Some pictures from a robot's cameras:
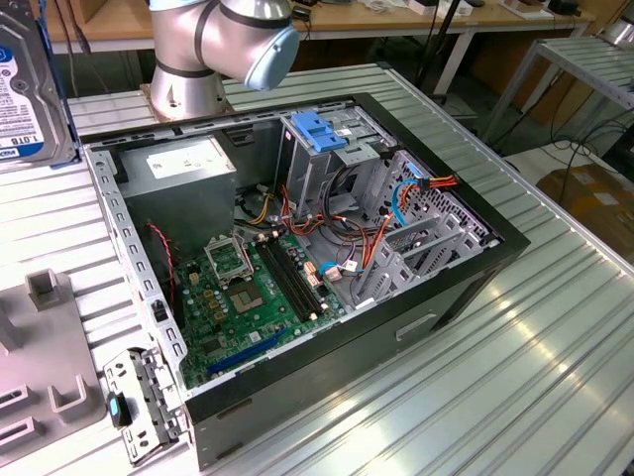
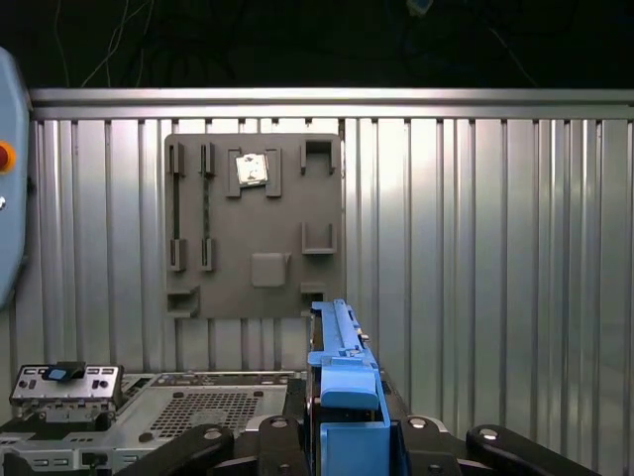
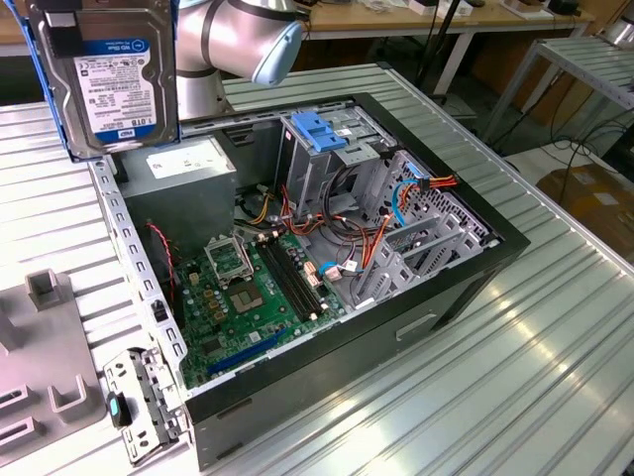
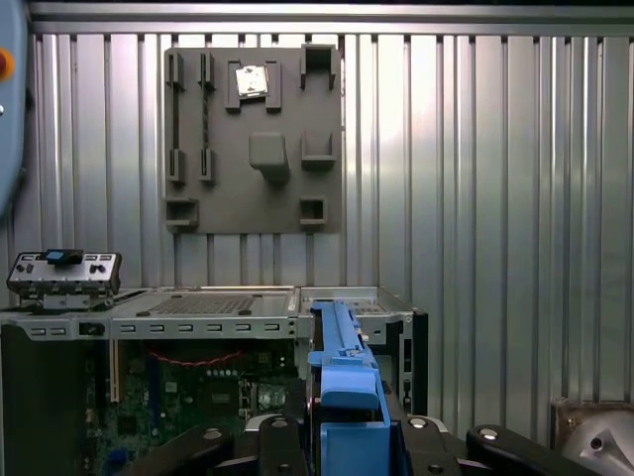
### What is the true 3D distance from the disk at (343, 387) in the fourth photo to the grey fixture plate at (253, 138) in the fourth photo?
Approximately 24.9 cm

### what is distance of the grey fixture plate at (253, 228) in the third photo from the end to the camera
Approximately 46.0 cm

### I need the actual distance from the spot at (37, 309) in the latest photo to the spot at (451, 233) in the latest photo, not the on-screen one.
Approximately 43.5 cm

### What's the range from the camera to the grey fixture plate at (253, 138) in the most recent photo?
Approximately 32.3 cm

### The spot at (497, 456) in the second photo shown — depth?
Approximately 10.2 cm

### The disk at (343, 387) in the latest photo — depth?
Approximately 12.1 cm

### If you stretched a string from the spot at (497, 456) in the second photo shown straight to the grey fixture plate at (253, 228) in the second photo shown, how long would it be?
Approximately 38.6 cm

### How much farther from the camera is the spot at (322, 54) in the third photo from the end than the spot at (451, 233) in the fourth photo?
81.0 cm

